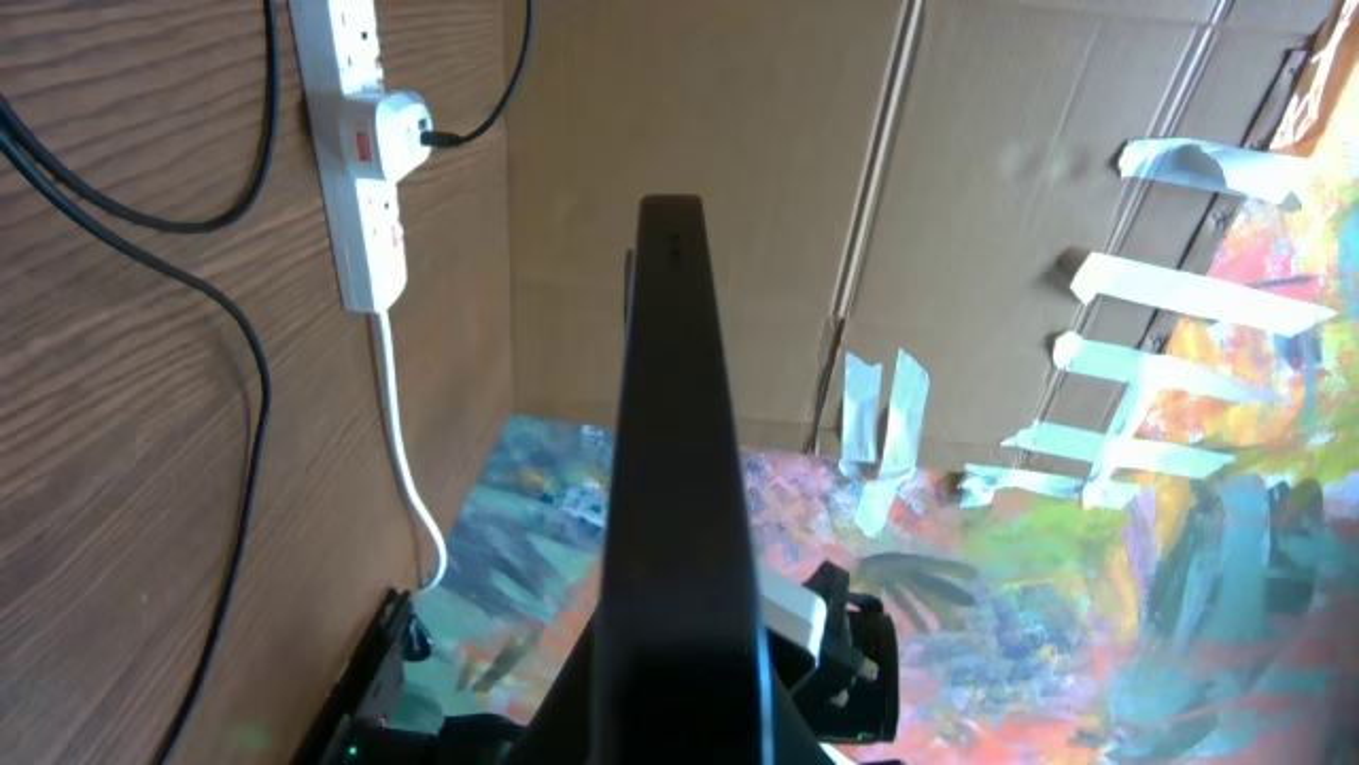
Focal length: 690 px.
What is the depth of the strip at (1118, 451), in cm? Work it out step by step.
Actual span ≈ 29.4 cm
Edge pixels: (1017, 434), (1220, 469)
Span in the image = sqrt((1220 - 1017)^2 + (469 - 434)^2) = 206 px
Distance = focal length * actual span / span in the image = 690 * 29.4 / 206 = 98.5 cm
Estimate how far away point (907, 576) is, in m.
1.089
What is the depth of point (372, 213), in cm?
46.3
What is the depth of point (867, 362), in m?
0.910
